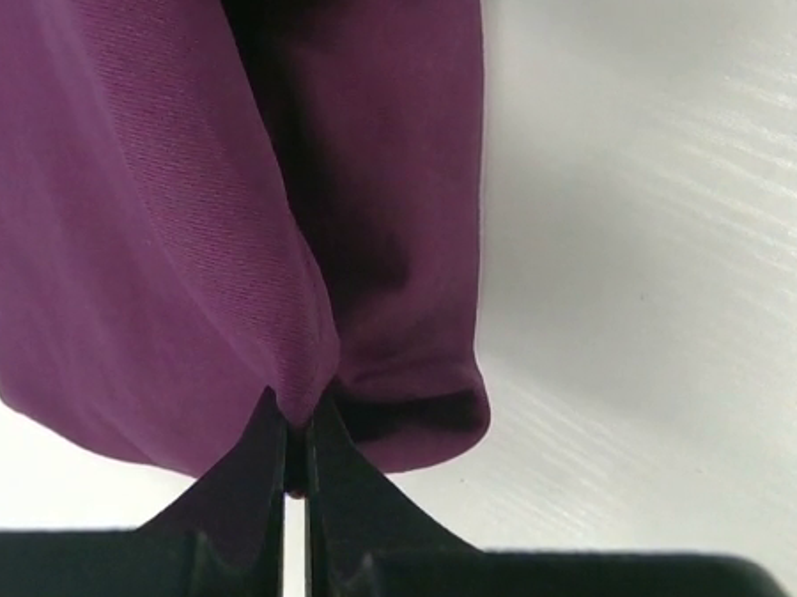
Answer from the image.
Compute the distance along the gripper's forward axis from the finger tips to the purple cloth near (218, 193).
About 2 cm along the axis.
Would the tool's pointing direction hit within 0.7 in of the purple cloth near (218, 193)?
No
